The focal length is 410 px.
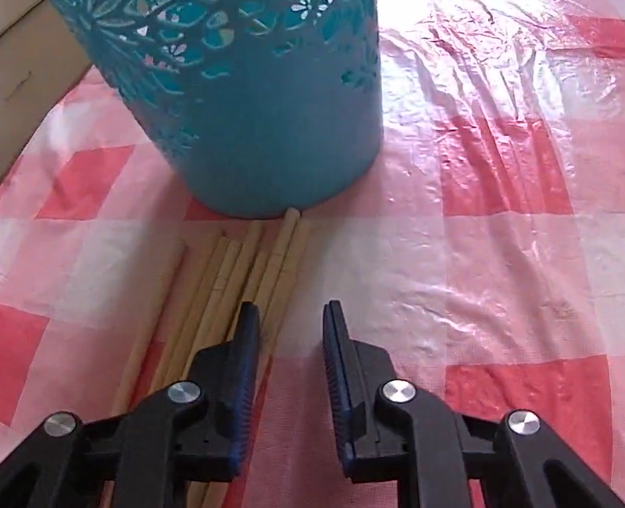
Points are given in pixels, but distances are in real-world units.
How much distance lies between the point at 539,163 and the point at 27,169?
0.29 meters

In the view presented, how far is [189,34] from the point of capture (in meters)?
0.09

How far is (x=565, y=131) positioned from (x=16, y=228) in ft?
0.94

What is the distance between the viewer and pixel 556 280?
0.382 feet

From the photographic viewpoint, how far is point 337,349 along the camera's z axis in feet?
0.33

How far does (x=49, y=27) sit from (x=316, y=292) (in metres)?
1.55

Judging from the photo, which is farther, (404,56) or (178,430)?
(404,56)

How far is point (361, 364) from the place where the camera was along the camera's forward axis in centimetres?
9.5

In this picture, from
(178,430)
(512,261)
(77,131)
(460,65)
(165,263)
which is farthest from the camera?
(77,131)

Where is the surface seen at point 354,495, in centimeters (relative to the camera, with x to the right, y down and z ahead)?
(1.2, 6.7, 9.7)

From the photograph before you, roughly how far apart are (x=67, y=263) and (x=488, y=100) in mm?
212

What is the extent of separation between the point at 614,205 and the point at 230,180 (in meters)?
0.15

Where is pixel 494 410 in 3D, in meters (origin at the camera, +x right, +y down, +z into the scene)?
(0.052, 0.045, 0.101)

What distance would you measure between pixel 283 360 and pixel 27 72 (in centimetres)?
143.5

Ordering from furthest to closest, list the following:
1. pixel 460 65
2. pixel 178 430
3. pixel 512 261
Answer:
pixel 460 65 → pixel 512 261 → pixel 178 430

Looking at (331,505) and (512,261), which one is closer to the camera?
(331,505)

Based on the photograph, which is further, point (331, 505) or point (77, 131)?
point (77, 131)

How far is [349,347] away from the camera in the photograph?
3.91 inches

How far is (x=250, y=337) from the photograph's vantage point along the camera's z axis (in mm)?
106

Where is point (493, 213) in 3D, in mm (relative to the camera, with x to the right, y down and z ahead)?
(66, -13, 136)

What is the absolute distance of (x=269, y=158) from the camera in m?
0.13

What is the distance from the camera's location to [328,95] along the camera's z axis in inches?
4.66

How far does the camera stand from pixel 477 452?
0.233ft
